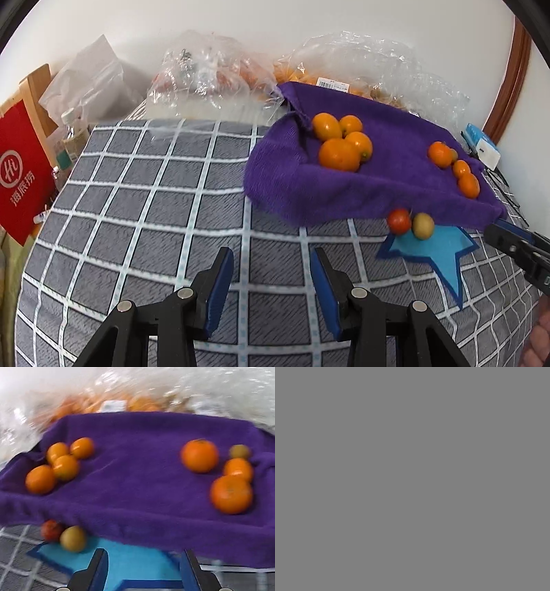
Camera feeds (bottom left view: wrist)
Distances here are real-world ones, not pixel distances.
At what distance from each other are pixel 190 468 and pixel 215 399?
0.170 meters

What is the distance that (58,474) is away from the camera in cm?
24.4

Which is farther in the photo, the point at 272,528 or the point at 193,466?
the point at 193,466

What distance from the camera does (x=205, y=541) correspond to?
0.155m

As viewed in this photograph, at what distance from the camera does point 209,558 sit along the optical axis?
0.532 feet

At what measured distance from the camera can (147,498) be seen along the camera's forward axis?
0.221 meters

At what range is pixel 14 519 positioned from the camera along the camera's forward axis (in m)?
0.211

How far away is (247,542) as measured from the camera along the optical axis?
5.54 inches

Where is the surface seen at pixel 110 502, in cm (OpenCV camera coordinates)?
(-3.0, 2.5, 22.2)

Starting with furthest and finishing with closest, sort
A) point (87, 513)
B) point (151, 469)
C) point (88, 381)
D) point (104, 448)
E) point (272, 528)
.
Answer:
point (88, 381) → point (104, 448) → point (151, 469) → point (87, 513) → point (272, 528)

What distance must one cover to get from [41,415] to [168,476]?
0.288 m

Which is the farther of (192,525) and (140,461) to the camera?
(140,461)

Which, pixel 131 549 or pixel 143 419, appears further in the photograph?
pixel 143 419

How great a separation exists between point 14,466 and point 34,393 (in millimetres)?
237

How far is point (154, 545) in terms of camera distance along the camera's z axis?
0.175 meters

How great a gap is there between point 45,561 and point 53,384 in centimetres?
47.8

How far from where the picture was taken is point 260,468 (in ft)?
0.651

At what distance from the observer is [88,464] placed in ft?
0.912

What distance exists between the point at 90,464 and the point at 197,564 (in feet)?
0.724

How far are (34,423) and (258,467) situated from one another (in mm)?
381

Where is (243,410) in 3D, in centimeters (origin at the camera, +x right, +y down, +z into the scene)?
(19.0, -13.0, 32.1)

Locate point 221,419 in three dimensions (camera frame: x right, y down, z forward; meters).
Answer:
(0.127, -0.095, 0.285)

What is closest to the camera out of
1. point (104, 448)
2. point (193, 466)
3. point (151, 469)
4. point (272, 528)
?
point (272, 528)
